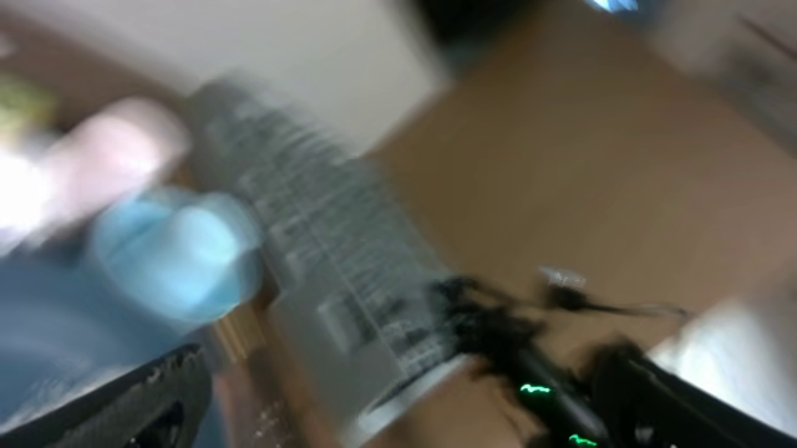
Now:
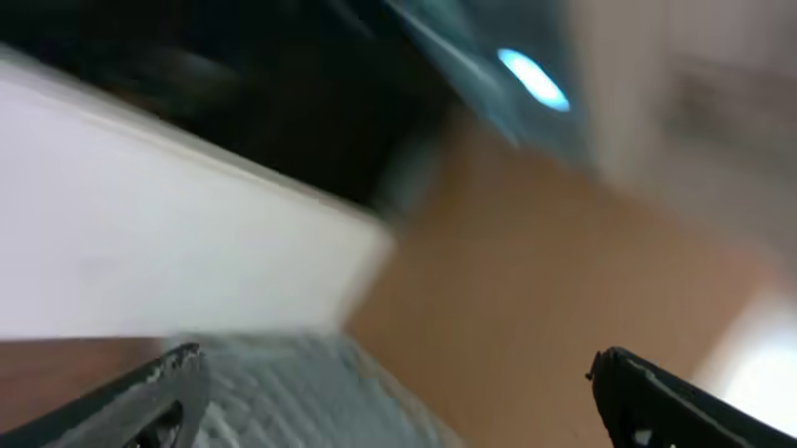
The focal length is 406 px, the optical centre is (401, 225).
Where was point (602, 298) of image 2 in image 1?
[650, 178]
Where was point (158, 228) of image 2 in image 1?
out of view
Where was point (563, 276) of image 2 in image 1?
[616, 150]
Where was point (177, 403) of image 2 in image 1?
on the gripper
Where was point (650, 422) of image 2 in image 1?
on the gripper
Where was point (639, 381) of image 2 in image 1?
on the gripper
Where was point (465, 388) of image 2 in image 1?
[481, 236]
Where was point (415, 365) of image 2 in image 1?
[433, 205]
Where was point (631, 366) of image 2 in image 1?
on the gripper
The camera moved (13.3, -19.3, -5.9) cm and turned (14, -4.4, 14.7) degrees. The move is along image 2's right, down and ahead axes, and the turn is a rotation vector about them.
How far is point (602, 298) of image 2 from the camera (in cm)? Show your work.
Same point in image 1: (650, 178)
Lens distortion: small
With the camera's turn undone = (650, 178) rotated by (-14, 4.4, -14.7) degrees = (682, 209)
Shift in y = 209 - 298 = -89 px
Pixels from centre = 209 - 225 = -16 px
Depth = (focal length * move down - pixels from centre * move ahead) / shift = (406 * (-19.3) - (-16) * (-5.9)) / (-89) = (-7835.8 - 94.4) / (-89) = -7930.2 / (-89) = 89.1 cm
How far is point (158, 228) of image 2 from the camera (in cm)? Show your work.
Same point in image 1: out of view, so can't triangulate
Depth ~ 64.5 cm
